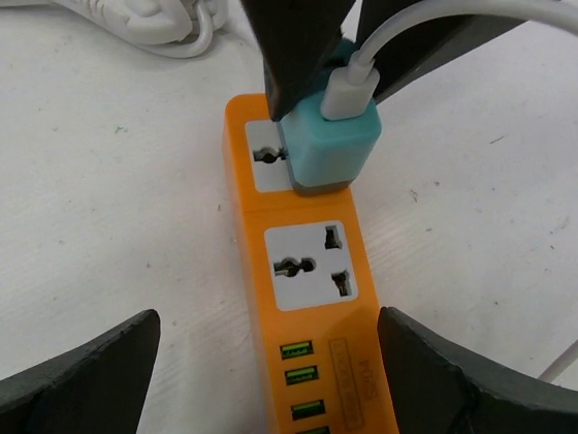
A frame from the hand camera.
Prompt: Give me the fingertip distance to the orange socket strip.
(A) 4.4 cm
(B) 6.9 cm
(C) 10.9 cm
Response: A

